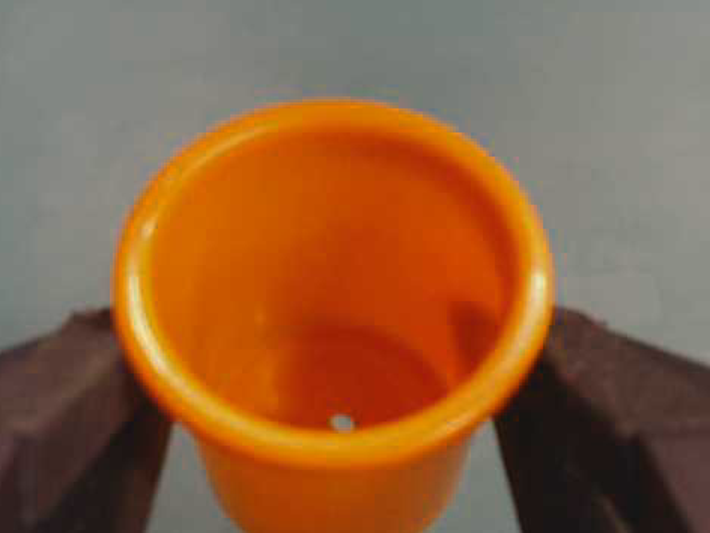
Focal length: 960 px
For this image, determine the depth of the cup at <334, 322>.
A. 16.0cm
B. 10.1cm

A. 16.0cm

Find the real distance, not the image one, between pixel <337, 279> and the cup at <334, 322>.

0.9cm

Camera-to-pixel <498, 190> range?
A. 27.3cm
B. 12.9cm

B. 12.9cm

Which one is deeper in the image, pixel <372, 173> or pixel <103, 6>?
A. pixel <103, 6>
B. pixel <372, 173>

A. pixel <103, 6>

